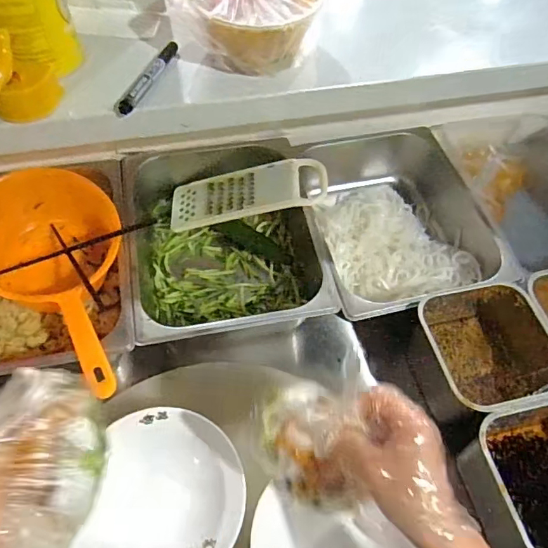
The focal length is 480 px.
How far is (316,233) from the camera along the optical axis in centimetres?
67.7

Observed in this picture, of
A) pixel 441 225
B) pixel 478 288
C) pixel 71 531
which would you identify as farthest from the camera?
pixel 441 225

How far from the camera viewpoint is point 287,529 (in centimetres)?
53.0

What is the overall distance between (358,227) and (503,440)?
1.167 feet

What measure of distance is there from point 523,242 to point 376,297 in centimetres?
35.3

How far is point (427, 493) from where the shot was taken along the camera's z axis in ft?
1.181

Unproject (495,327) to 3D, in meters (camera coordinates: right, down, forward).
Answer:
(0.313, 0.076, 0.683)

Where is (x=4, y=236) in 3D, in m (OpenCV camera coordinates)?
(-0.366, -0.051, 0.653)

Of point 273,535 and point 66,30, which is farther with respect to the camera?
point 66,30

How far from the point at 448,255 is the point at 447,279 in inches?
2.39

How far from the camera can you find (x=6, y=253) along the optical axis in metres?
0.666

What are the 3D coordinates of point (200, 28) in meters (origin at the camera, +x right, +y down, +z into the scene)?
(-0.089, -0.299, 0.587)

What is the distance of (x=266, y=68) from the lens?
624mm

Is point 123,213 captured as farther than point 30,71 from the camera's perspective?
Yes

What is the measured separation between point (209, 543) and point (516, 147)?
2.728 ft

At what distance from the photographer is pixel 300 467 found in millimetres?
436

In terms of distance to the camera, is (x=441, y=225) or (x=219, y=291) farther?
(x=441, y=225)

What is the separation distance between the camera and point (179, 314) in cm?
69.7

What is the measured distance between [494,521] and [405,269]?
342mm

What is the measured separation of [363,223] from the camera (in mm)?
759

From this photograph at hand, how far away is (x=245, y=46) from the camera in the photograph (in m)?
0.587

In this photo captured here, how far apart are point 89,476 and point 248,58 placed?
49.9 cm

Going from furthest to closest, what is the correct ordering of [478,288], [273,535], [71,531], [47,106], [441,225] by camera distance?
[441,225], [478,288], [47,106], [273,535], [71,531]
